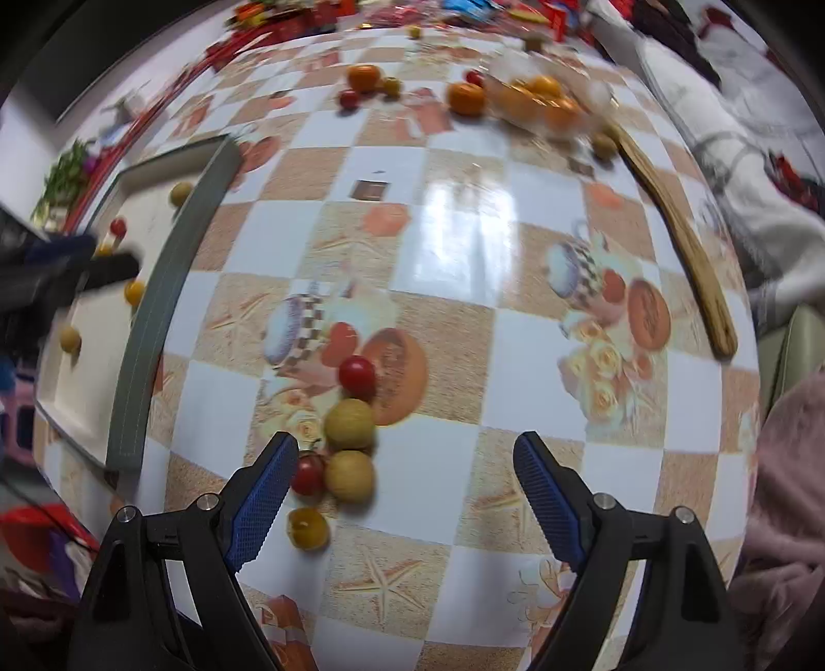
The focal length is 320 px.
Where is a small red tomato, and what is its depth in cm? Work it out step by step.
Location: (356, 373)
Opposite edges: (338, 378), (376, 378)
Apparent size = 376 - 338 = 38 px
Actual size ≈ 2.0 cm
Distance from the camera = focal length × actual size / apparent size = 320 × 2.0 / 38 = 16.8 cm
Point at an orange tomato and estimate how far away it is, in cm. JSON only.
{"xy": [465, 98], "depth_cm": 21.3}
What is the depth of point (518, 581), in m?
0.139
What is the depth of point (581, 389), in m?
0.165
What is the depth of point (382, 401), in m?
0.174
